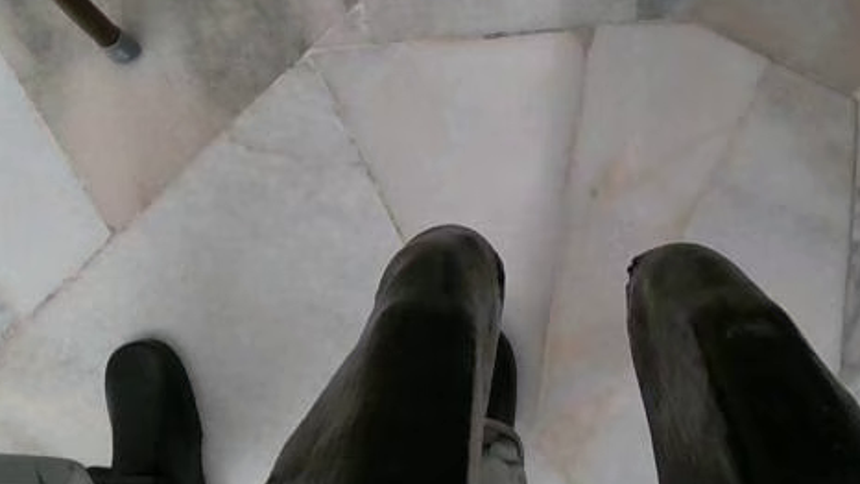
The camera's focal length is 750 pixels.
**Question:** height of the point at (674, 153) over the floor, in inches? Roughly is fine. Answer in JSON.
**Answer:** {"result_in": 0}

